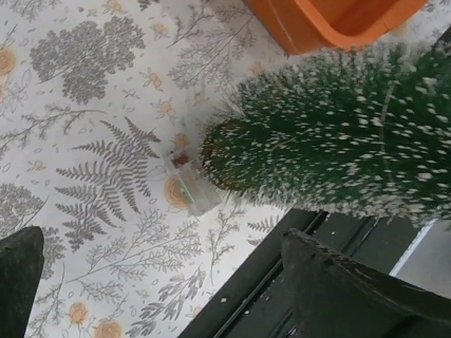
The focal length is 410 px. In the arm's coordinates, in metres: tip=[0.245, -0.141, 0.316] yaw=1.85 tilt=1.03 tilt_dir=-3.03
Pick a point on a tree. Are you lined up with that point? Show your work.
Tree: pixel (382, 129)
Where the gripper would land if lowered straight down: (85, 240)
Offset right in the picture ≈ 0.093 m
Offset up in the picture ≈ 0.046 m
Picture right, in the arm's axes = (cos(yaw), sin(yaw)) = (cos(1.85), sin(1.85)) = (-0.276, 0.961)
Picture up, in the arm's axes = (-sin(yaw), cos(yaw)) = (-0.961, -0.276)
Move = offset right × picture right + offset up × picture up = 0.093 × (-0.276, 0.961) + 0.046 × (-0.961, -0.276) = (-0.070, 0.077) m
Goal = tip + move = (0.245, -0.141) + (-0.070, 0.077) = (0.175, -0.064) m
Distance to move = √((-0.070)² + 0.077²) = 0.104 m
Lined up (within 0.02 m)? 0.104 ≥ 0.02, so no
